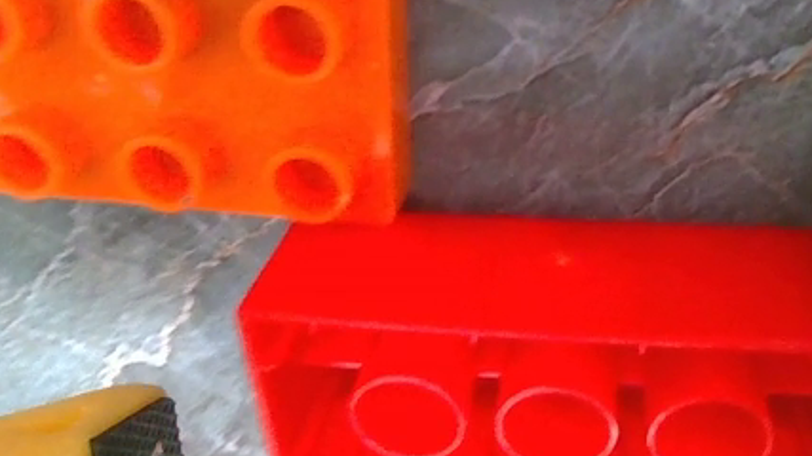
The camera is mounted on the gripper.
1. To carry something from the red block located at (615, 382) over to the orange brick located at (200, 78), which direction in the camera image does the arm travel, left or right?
left
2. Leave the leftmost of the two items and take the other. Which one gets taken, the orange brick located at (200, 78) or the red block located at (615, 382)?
the red block
